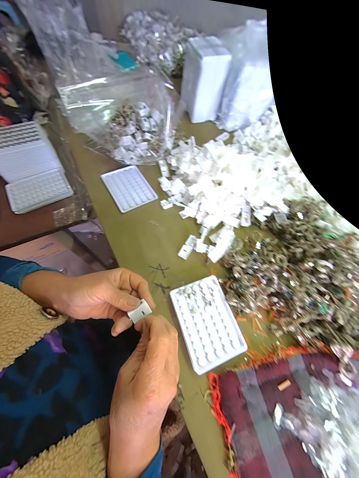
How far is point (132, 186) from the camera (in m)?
0.382
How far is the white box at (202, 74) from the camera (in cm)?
51.3
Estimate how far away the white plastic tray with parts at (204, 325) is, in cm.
27.7
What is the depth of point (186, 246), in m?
0.333
